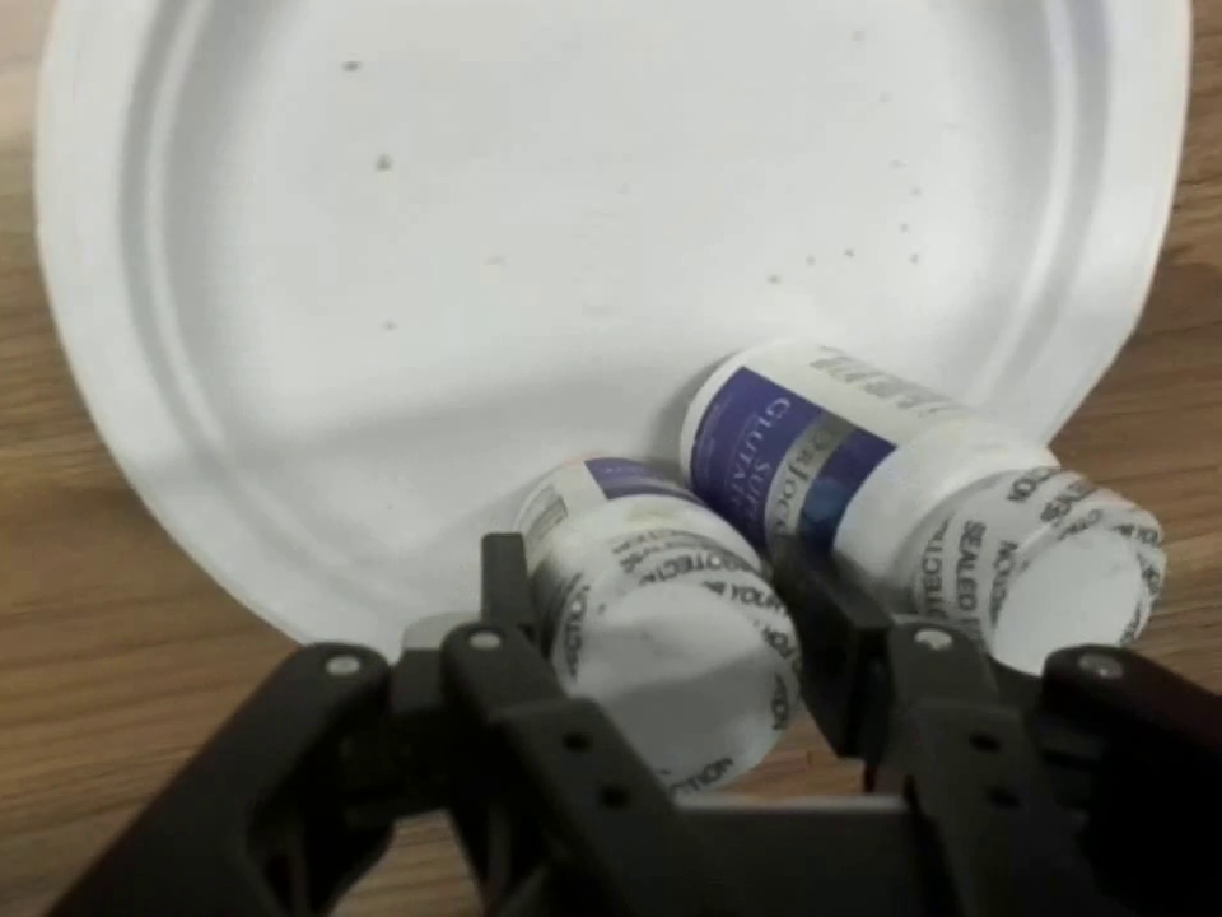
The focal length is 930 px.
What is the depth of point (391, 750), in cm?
11.5
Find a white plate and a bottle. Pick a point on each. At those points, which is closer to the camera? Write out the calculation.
White plate: at (432, 218), depth ≈ 20.8 cm
Bottle: at (850, 466), depth ≈ 16.5 cm
Comparison: 16.5 < 20.8
Answer: bottle
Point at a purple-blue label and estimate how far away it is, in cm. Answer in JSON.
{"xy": [782, 460], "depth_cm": 18.1}
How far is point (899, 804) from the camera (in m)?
0.10
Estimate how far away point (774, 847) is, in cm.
9.0
